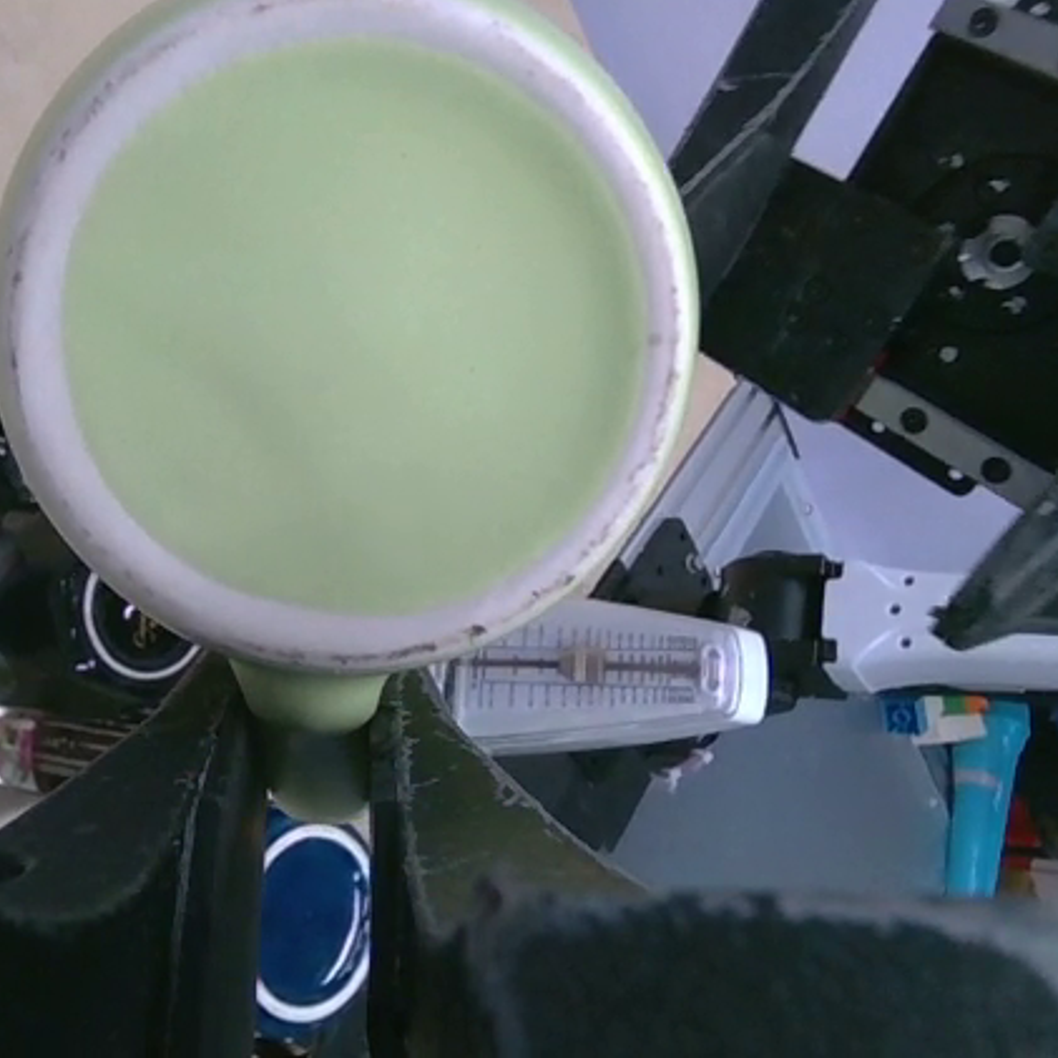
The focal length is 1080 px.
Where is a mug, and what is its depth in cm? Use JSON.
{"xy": [345, 317], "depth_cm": 8.6}
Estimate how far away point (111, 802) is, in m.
0.08
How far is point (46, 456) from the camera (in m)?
0.09
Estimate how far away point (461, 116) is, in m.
0.08
